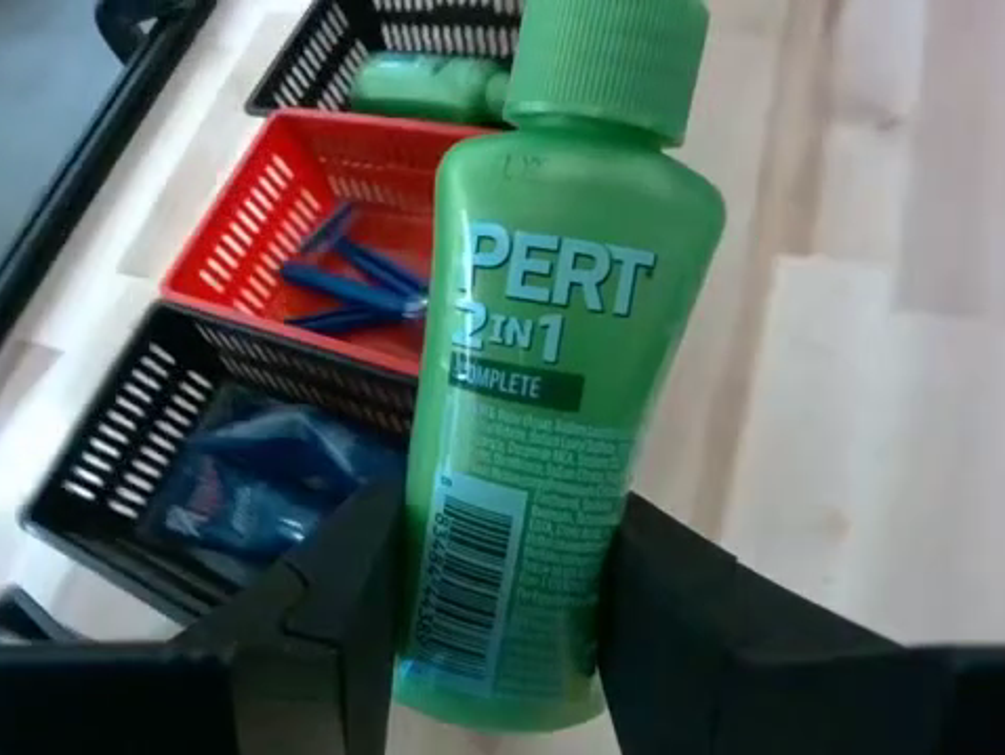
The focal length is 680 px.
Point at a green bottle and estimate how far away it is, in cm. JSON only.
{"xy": [579, 219], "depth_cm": 7.5}
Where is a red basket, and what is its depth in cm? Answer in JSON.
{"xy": [326, 158], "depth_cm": 34.4}
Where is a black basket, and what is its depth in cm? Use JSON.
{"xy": [299, 85], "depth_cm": 37.0}
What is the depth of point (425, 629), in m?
0.09
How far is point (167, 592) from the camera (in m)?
0.25
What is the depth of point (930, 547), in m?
0.22
